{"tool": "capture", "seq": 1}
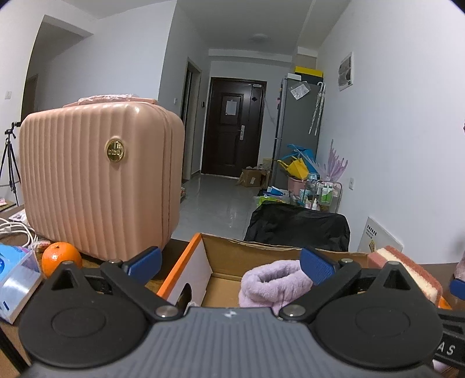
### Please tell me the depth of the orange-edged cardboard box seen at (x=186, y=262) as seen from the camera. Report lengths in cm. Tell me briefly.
Close to 22.7 cm.

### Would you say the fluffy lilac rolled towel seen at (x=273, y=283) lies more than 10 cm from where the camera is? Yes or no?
yes

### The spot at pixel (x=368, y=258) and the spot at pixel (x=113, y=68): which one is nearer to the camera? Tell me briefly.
The spot at pixel (x=368, y=258) is the nearer one.

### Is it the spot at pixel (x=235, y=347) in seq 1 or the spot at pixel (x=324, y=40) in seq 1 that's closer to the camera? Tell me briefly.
The spot at pixel (x=235, y=347) in seq 1 is nearer.

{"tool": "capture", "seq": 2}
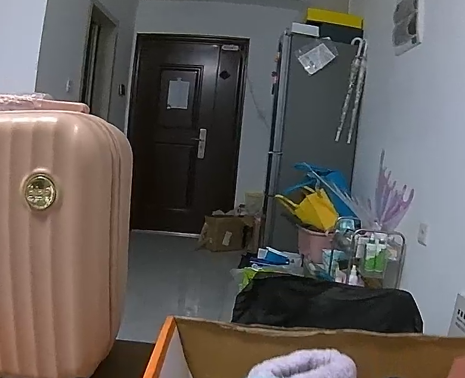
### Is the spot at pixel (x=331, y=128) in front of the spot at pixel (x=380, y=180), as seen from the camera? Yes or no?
no

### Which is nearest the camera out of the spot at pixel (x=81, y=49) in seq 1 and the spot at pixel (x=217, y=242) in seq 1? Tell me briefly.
It's the spot at pixel (x=217, y=242) in seq 1.

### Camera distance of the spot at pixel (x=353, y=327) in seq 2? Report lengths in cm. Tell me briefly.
The camera is 107.5 cm from the spot at pixel (x=353, y=327) in seq 2.

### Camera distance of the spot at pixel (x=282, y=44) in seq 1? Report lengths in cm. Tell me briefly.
That's 311.0 cm.

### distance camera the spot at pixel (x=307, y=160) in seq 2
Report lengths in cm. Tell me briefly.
Around 291.0 cm.

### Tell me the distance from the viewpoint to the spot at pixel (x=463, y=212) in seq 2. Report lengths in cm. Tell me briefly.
Estimated at 139.5 cm.

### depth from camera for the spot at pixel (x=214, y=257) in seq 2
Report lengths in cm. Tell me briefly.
It's about 392.0 cm away.

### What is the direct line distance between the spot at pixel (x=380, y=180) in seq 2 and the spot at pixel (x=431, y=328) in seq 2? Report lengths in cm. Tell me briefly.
approx 101.1 cm

